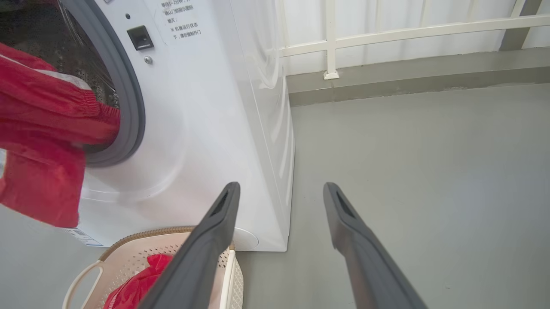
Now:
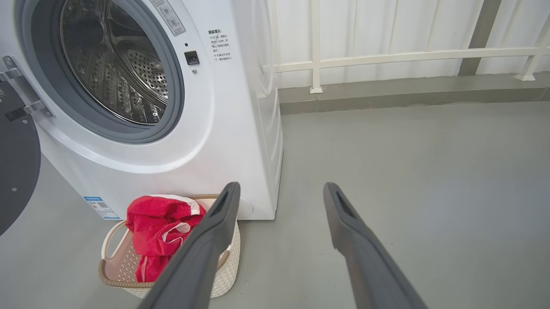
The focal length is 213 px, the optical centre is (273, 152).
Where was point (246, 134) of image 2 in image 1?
[239, 152]
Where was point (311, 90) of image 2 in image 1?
[325, 75]
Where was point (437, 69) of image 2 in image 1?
[475, 43]
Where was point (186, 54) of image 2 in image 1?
[131, 32]
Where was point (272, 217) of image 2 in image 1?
[284, 248]
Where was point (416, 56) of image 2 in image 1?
[451, 29]
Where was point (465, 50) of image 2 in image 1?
[512, 19]
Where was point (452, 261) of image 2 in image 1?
out of view
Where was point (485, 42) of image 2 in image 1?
[537, 8]
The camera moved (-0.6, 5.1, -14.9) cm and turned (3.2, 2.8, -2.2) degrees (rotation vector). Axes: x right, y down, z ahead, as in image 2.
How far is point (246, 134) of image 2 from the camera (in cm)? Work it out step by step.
In image 1: (239, 152)
Lens distortion: small
Without the rotation = (239, 152) rotated by (-3.2, -2.8, 2.2) degrees = (228, 162)
Parallax in y = 162 - 134 = 28 px
Pixels from centre = 162 - 152 = 10 px
Depth = (focal length * move down - pixels from centre * move ahead) / parallax = (213 * 5.1 - 10 * (-14.9)) / 28 = (1086.3 - (-149)) / 28 = 1235.3 / 28 = 44.1 cm
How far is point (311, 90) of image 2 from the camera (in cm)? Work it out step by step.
In image 1: (325, 75)
Lens distortion: small
Without the rotation = (325, 75) rotated by (-3.2, -2.8, 2.2) degrees = (316, 91)
Parallax in x = 316 - 311 = 5 px, too small to triangulate
Estimated depth ~ 118.2 cm
